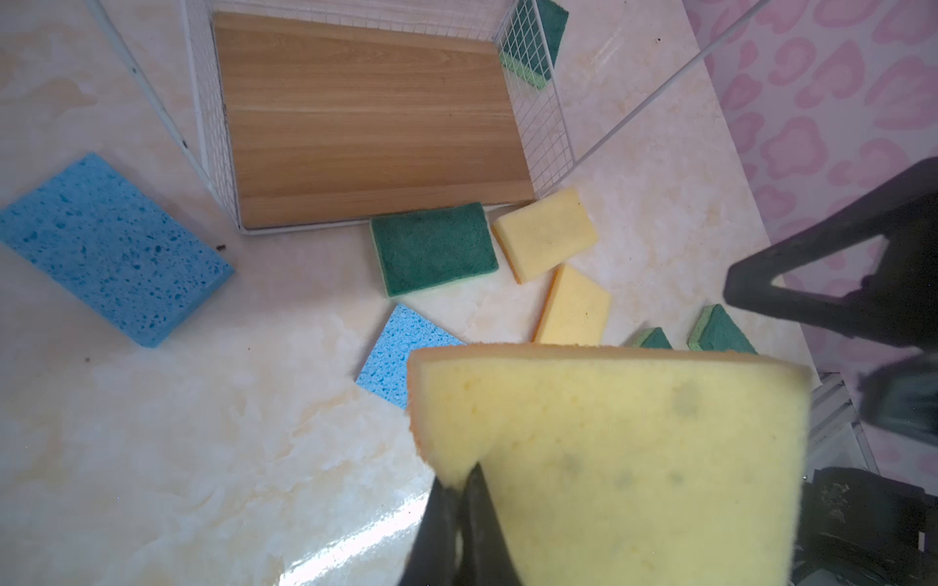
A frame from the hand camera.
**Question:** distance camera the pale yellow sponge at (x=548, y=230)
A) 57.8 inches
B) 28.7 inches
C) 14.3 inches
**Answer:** C

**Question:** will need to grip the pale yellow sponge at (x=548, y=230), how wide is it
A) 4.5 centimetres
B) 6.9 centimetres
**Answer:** B

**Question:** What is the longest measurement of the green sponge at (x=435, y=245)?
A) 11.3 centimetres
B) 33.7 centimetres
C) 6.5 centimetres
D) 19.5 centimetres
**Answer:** A

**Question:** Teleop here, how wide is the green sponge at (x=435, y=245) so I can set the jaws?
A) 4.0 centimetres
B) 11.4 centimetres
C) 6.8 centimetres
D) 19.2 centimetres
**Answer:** C

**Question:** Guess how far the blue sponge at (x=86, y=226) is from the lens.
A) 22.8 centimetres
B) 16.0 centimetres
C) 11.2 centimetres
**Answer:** A

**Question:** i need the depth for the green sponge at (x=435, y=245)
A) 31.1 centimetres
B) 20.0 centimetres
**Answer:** A

